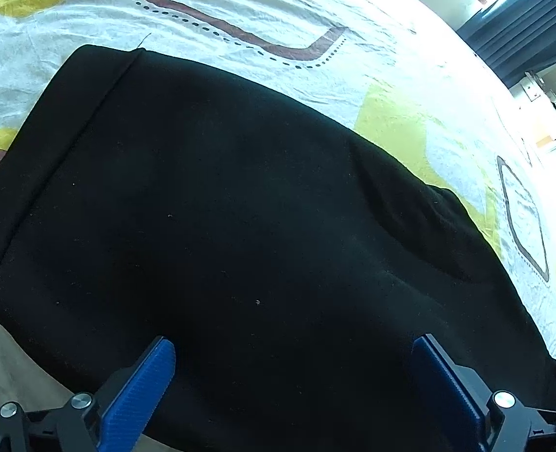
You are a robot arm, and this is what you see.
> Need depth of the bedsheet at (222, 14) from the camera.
Approximately 23.2 centimetres
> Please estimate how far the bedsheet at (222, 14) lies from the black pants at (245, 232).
Approximately 23.6 centimetres
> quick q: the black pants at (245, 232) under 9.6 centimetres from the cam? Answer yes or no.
No
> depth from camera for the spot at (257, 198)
Approximately 13.5 centimetres
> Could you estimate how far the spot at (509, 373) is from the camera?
Approximately 19.1 centimetres
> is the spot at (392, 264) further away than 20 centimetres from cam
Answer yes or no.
No
